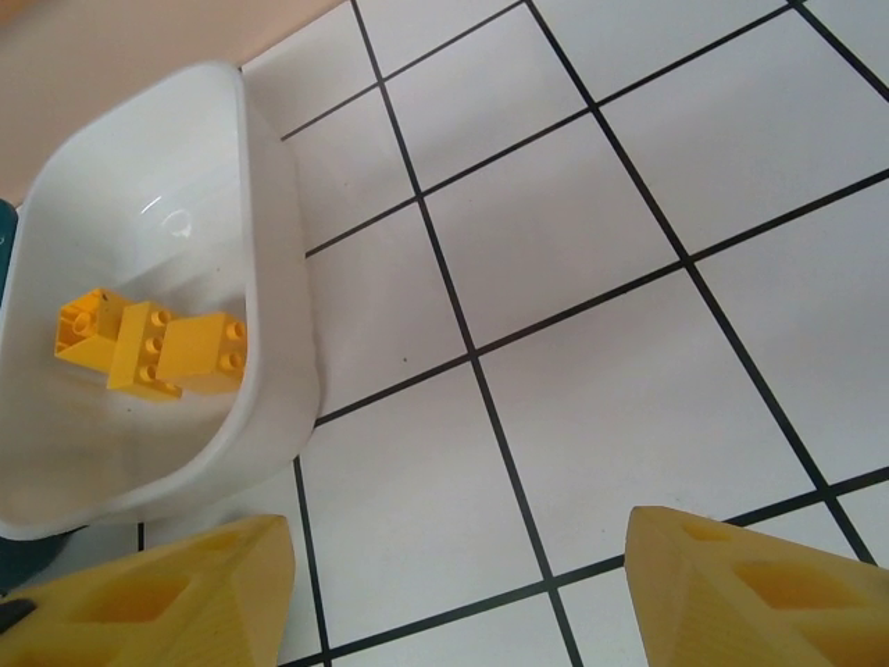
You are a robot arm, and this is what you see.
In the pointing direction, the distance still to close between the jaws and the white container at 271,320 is 14.2 centimetres.
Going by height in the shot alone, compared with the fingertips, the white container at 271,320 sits higher.
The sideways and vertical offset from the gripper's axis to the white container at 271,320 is 7.5 centimetres left and 2.4 centimetres down.
